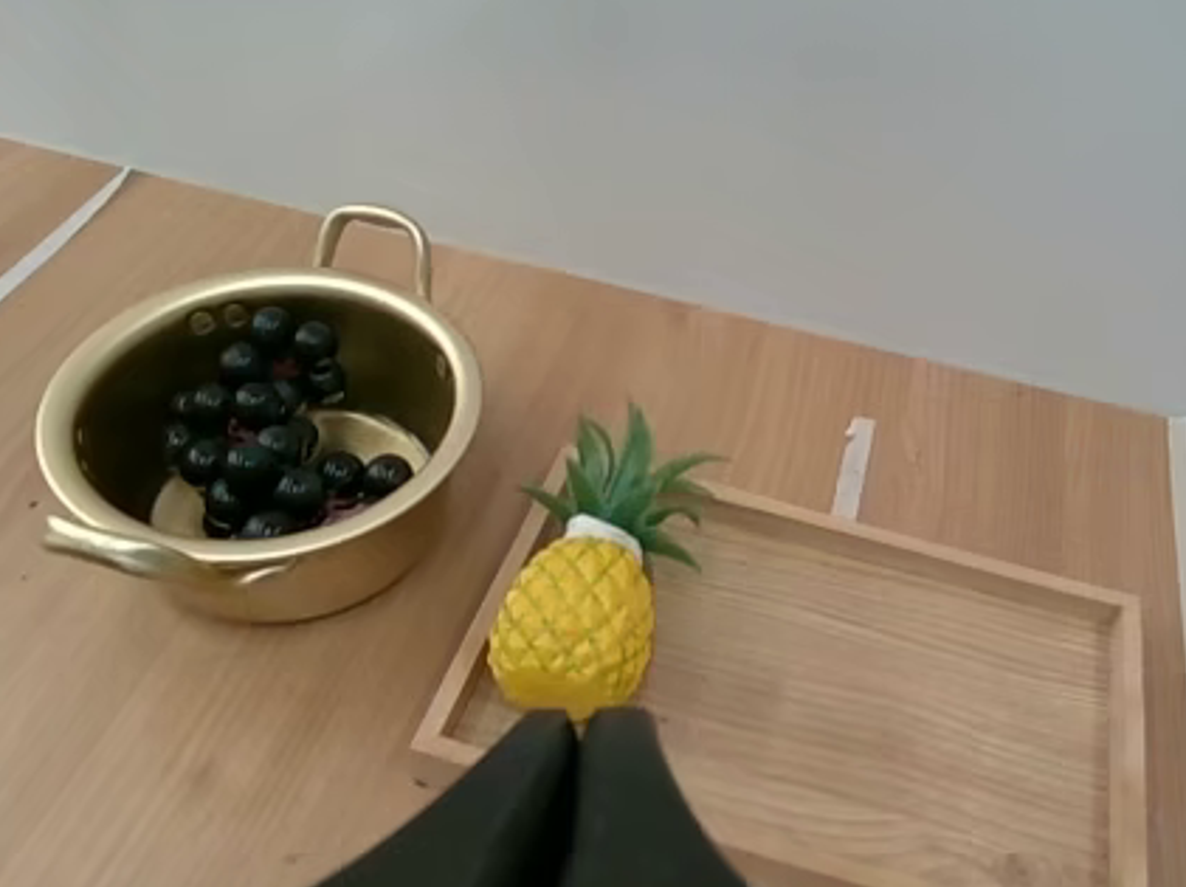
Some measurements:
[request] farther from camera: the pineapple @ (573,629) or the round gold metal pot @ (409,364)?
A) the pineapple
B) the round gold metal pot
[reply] B
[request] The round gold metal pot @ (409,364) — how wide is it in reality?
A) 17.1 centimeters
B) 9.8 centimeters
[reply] A
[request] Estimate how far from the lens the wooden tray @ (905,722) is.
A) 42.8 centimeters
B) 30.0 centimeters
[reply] A
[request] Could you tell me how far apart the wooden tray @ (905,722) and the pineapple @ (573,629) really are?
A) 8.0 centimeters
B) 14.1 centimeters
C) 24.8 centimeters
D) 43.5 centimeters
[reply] B
